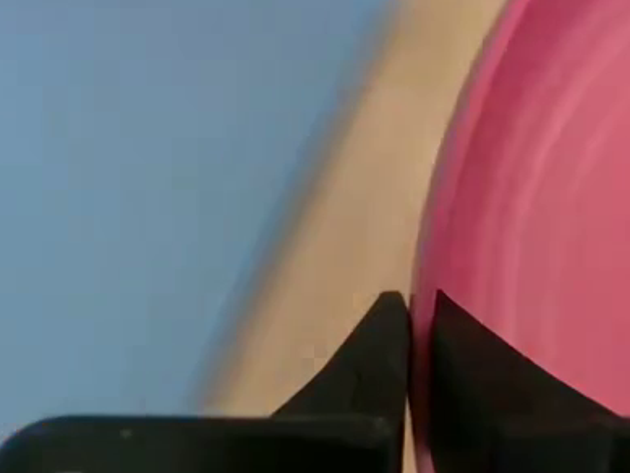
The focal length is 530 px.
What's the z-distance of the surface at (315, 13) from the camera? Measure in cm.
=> I'd estimate 29.1cm.
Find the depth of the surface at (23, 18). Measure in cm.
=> It's 28.1cm away.
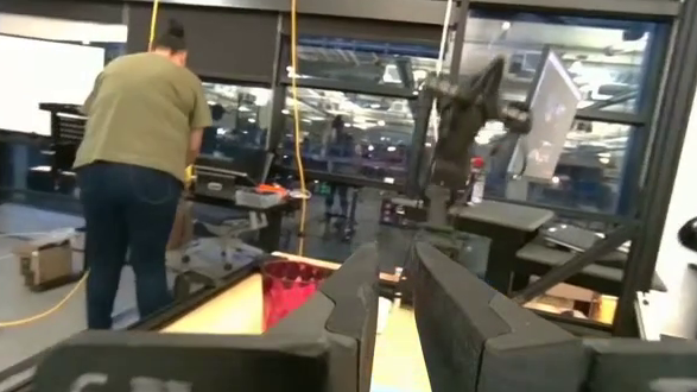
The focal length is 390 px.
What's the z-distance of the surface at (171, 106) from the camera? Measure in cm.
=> I'd estimate 168.5cm.
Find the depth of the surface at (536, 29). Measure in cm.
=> It's 303.0cm away.
